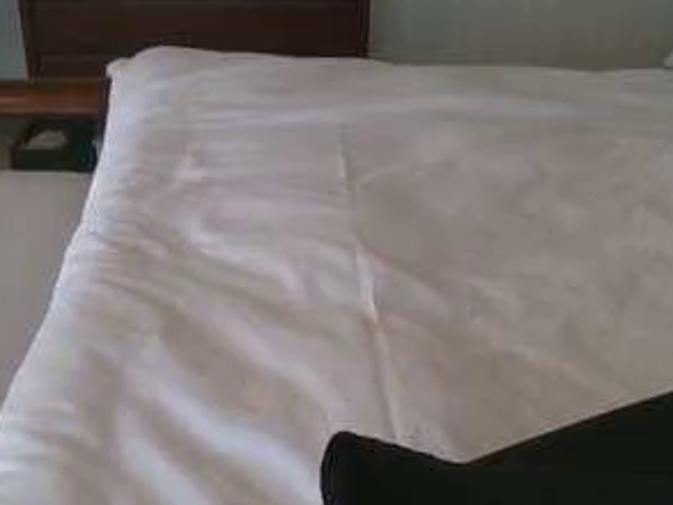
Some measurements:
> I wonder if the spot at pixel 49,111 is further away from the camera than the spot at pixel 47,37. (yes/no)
No
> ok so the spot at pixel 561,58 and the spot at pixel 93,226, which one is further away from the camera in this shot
The spot at pixel 561,58
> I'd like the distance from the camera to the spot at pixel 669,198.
3.5 feet
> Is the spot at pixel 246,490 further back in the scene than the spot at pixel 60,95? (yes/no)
No
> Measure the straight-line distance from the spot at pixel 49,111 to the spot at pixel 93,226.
2.3 feet
